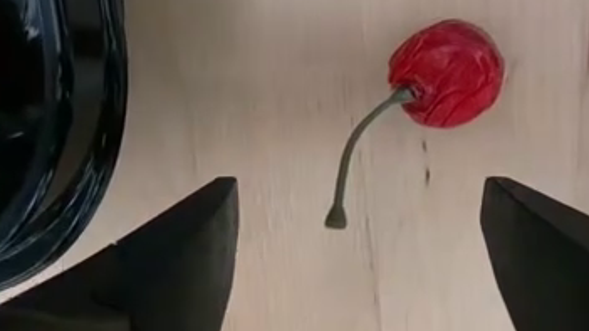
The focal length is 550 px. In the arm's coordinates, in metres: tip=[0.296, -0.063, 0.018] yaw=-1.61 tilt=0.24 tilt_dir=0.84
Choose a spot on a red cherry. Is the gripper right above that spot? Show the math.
Red cherry: pixel (448, 73)
Where the gripper would land: (357, 170)
Gap right in the image ≈ 0.019 m
Gap up in the image ≈ 0.026 m
Image right, in the arm's axes = (cos(yaw), sin(yaw)) = (cos(-1.61), sin(-1.61)) = (-0.039, -0.999)
Image up, in the arm's axes = (-sin(yaw), cos(yaw)) = (0.999, -0.039)
Move = gap right × image right + gap up × image up = 0.019 × (-0.039, -0.999) + 0.026 × (0.999, -0.039) = (0.025, -0.020) m
New position = tip + move = (0.296, -0.063) + (0.025, -0.020) = (0.321, -0.083) m
Length of the move = √(0.025² + (-0.020)²) = 0.032 m
Lined up (within 0.02 m)? 0.032 ≥ 0.02, so no
